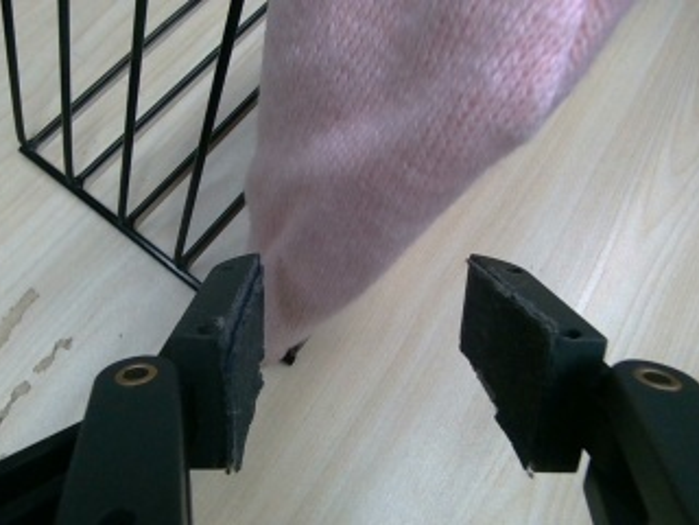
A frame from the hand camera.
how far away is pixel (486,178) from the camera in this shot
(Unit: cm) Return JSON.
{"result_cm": 24.8}
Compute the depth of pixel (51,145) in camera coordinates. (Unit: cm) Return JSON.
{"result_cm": 22.2}
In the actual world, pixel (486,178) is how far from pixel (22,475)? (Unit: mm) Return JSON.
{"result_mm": 232}
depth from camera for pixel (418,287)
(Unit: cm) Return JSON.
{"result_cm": 22.5}
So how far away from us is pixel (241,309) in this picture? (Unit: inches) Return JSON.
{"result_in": 3.3}
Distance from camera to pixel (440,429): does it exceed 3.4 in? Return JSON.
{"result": true}
